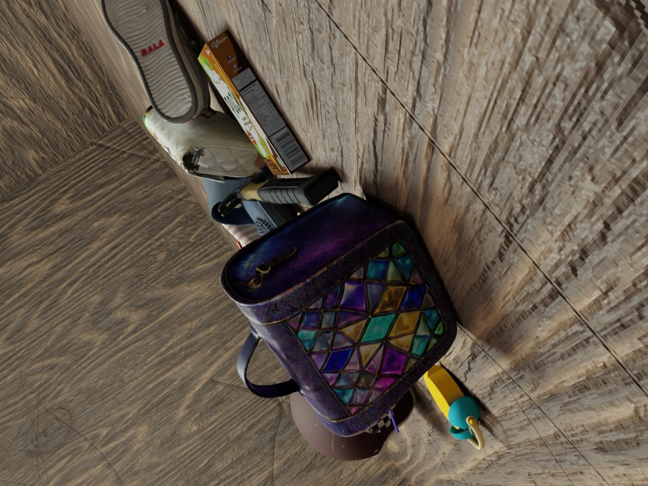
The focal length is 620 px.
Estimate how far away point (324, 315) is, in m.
0.59
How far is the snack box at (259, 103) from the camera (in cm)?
80.4
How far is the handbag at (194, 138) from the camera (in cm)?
99.5
